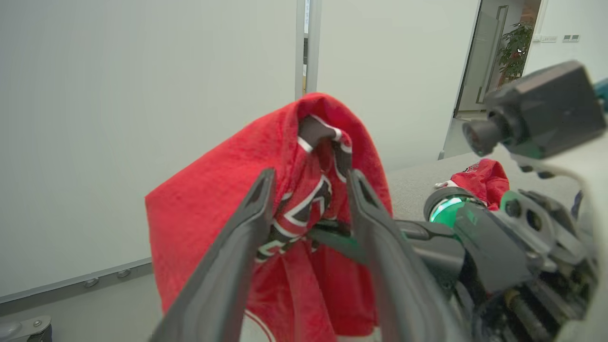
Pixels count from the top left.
Prompt: Let me know whether the point at column 456, row 50 is farther from the camera than 280 centimetres.
Response: nope

Prompt: Give me the range from the camera to the point at column 94, row 303. In cm, please.
Response: roughly 62.8 centimetres

Prompt: When you look at this photo, can you tell me which of the two, the point at column 46, row 142 or the point at column 330, row 163, is positioned farther away from the camera that took it?
Response: the point at column 46, row 142

